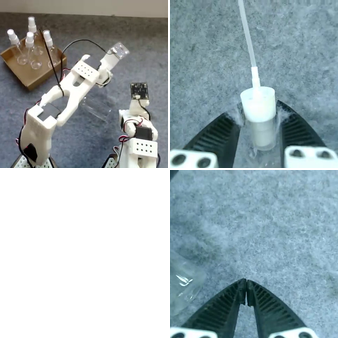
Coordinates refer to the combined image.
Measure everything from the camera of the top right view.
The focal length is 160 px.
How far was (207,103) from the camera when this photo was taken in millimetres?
173

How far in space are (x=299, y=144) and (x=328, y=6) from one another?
0.130 meters

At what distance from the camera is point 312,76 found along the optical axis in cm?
15.7

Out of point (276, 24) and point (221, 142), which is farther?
point (276, 24)

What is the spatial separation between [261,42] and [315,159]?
11.6cm

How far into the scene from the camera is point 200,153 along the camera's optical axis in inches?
3.07

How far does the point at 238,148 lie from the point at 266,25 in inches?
5.25

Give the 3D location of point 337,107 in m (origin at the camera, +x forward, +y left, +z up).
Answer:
(0.158, -0.082, -0.023)

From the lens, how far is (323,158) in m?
0.074

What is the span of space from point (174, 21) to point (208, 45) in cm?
4.5

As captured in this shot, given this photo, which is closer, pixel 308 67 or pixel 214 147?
pixel 214 147

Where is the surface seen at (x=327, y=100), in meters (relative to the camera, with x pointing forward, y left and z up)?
(0.159, -0.072, -0.017)

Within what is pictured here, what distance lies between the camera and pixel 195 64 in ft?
0.555

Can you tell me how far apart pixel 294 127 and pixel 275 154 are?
0.085m

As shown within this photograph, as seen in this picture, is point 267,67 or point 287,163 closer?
point 287,163

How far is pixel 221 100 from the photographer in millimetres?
170

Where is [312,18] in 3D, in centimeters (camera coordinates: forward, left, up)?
(15.1, -5.5, 6.2)

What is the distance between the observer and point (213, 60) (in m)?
0.166

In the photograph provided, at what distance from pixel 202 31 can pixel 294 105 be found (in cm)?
12.3

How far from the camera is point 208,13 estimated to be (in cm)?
16.1

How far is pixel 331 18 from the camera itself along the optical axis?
0.149 metres
